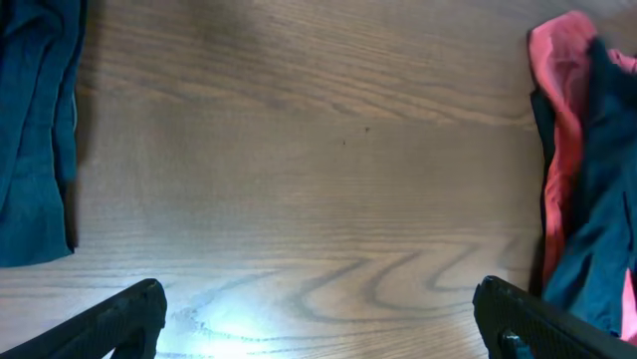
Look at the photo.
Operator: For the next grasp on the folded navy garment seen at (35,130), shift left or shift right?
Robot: From what I can see, left.
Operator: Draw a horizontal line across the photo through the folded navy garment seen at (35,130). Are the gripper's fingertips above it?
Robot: No.
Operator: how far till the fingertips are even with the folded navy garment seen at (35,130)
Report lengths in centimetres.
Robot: 14.9 centimetres more.
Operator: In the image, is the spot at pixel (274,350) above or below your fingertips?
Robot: In the image, the spot at pixel (274,350) is below the fingertips.
